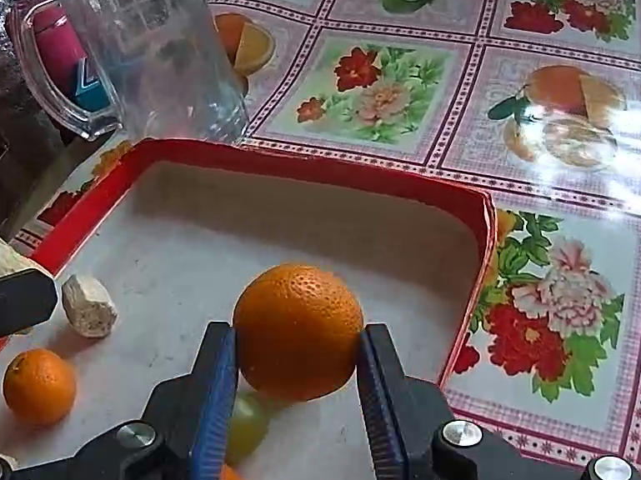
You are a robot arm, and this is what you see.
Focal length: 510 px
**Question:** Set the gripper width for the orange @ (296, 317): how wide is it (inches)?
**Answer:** 1.2 inches

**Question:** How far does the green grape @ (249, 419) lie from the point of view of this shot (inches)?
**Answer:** 6.5 inches

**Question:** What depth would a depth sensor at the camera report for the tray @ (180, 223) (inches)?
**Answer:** 10.7 inches

